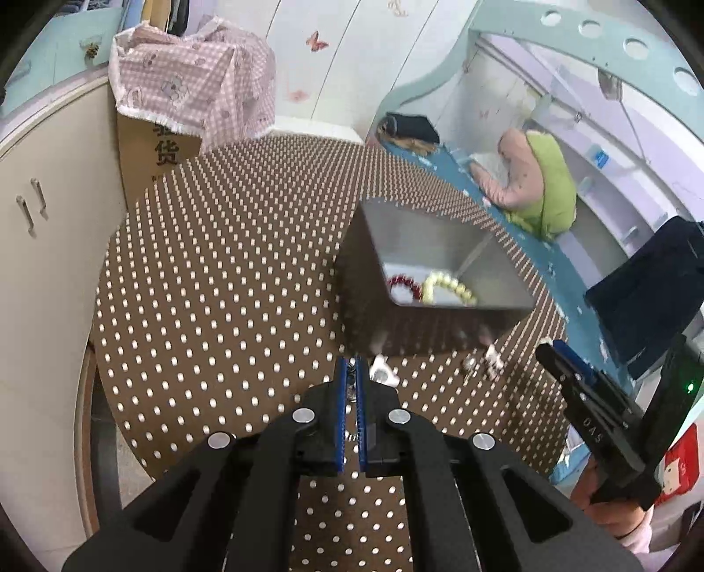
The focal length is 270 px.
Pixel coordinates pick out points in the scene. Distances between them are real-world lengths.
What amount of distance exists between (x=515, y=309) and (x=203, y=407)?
0.732 ft

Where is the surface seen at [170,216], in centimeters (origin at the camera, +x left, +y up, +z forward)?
(17.5, 7.6, 21.0)

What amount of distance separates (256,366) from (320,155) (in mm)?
328

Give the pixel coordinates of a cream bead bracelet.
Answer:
[449, 284]

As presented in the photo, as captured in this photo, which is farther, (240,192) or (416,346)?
(240,192)

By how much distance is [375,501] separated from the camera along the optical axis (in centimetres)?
13.2

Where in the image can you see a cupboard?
[40,247]

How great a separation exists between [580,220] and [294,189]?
188.5cm

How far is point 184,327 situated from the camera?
0.521ft

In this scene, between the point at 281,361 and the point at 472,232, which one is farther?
the point at 472,232

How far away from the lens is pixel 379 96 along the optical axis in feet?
4.397

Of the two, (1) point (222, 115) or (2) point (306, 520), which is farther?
(1) point (222, 115)

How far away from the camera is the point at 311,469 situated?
0.215 ft

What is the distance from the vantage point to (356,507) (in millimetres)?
126

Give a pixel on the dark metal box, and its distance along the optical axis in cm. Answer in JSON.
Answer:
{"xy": [423, 264], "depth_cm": 26.8}

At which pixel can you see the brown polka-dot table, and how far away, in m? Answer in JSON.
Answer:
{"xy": [211, 286], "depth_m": 0.185}

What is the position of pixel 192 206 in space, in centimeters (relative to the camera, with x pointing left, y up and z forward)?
(16.0, 8.8, 22.7)

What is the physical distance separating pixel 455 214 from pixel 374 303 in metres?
0.309

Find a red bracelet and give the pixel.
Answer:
(403, 282)

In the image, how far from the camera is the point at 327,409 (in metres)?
0.086

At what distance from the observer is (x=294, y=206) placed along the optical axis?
0.899 ft

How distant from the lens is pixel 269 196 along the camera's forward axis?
272 millimetres
